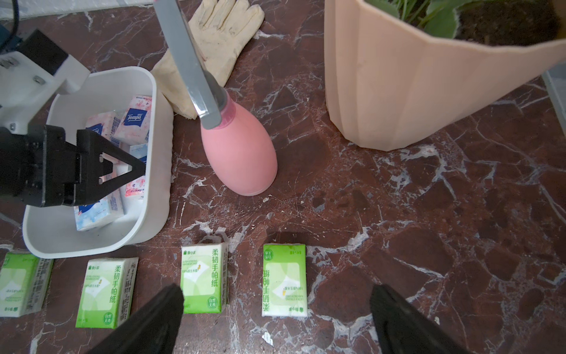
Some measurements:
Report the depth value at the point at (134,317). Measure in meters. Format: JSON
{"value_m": 0.072}
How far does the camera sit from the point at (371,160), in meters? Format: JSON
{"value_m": 0.288}
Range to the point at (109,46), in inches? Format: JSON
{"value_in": 16.0}
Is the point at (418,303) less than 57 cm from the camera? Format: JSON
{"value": true}
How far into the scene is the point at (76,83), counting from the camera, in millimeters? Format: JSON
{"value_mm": 204}
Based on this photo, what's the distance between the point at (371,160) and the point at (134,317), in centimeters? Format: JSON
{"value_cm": 29.6}
